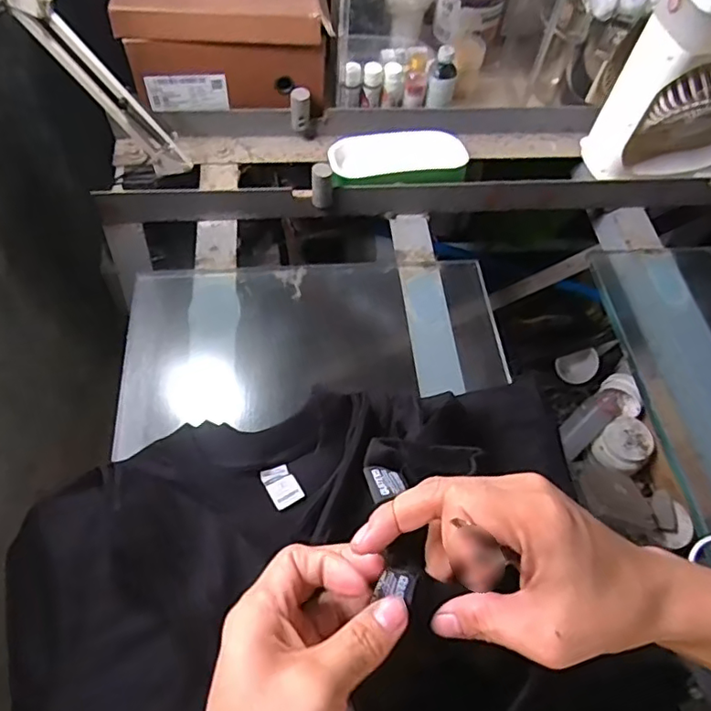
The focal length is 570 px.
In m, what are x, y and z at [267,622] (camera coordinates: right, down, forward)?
(-0.040, 0.121, 0.260)

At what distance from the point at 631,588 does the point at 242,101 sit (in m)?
0.748

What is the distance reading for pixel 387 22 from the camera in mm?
843

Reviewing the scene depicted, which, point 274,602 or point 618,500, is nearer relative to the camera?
point 274,602

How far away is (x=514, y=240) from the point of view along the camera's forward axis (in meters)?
1.410

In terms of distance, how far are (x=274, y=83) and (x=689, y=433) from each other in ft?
2.224

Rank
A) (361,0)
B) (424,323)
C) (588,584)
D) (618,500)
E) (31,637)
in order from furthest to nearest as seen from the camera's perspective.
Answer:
(618,500)
(361,0)
(424,323)
(31,637)
(588,584)

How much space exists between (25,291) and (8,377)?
0.658ft

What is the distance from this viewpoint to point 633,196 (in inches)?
30.67

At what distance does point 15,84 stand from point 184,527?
1137mm

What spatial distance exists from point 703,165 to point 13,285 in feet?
4.086

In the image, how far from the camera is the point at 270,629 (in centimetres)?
25.8

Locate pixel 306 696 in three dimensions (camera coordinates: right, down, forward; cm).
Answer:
(-2.0, 14.0, 23.6)

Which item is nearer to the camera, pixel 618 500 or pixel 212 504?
pixel 212 504

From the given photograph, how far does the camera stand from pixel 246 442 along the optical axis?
52.8cm

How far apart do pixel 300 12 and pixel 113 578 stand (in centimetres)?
65.8

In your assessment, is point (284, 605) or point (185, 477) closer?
point (284, 605)

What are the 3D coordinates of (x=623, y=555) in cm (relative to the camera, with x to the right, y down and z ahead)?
(12.8, 9.5, 27.4)

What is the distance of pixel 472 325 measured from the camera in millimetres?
668

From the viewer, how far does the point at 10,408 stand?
1.127 m

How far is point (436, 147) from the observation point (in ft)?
2.495

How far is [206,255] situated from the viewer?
710mm

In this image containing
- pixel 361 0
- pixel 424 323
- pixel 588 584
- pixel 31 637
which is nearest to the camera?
pixel 588 584
